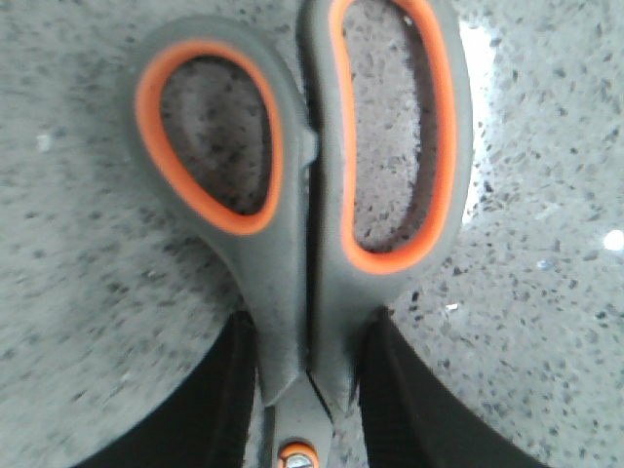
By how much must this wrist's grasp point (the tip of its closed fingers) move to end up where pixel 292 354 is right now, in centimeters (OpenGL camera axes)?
(-0.5, -0.2, -0.4)

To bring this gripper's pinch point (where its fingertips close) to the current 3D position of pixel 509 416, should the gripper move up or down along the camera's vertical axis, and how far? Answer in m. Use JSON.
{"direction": "down", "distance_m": 0.023}

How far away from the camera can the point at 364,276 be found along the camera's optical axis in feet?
0.376

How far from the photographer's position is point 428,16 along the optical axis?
0.349ft

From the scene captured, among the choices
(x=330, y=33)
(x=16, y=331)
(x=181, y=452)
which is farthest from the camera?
(x=16, y=331)

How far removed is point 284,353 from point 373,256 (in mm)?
33

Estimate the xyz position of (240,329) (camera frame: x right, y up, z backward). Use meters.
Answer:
(-0.015, -0.024, -0.103)

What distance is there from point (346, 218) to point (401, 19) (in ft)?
0.159

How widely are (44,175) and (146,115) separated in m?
0.036

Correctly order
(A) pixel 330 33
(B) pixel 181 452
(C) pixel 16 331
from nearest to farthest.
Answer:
(B) pixel 181 452, (A) pixel 330 33, (C) pixel 16 331

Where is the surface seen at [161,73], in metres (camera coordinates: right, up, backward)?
(-0.034, 0.032, -0.109)

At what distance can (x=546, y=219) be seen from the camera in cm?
12.3

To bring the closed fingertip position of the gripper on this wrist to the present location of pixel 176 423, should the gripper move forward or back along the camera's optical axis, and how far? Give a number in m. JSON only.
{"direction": "back", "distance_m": 0.046}

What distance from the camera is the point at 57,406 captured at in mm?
139

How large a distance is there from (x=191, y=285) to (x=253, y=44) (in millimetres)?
64

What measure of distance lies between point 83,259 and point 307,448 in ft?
0.253

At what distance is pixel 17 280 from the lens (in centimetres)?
13.1

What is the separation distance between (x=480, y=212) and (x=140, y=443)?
93mm

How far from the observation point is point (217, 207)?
0.115 m

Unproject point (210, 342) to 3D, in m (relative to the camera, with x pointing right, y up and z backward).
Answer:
(-0.028, -0.035, -0.133)

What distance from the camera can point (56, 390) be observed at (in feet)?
0.451

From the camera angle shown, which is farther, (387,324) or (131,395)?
(131,395)

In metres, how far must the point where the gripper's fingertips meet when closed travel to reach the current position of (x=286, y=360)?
0.008

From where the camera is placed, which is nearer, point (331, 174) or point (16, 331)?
point (331, 174)

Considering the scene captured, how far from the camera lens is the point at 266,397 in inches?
4.87

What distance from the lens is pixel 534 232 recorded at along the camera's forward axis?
0.405 feet
